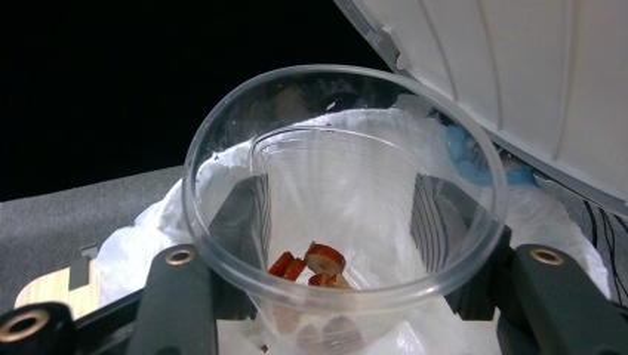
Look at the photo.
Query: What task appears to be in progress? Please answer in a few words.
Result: Emptying food scraps into a bin.
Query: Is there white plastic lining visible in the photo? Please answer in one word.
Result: Yes
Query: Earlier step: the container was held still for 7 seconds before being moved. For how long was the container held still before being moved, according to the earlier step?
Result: The container was held still for 7 seconds.
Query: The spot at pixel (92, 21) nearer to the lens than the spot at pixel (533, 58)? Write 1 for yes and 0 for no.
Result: 0
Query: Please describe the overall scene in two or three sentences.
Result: A dark two-fingered gripper holds a transparent container with a few reddish-brown pieces visible through it. Below it is crumpled white plastic lining, and a large pale panel is raised at the upper right. The surrounding surface is grey, and the background at the upper left is black.
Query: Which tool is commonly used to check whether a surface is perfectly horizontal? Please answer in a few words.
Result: A spirit level.
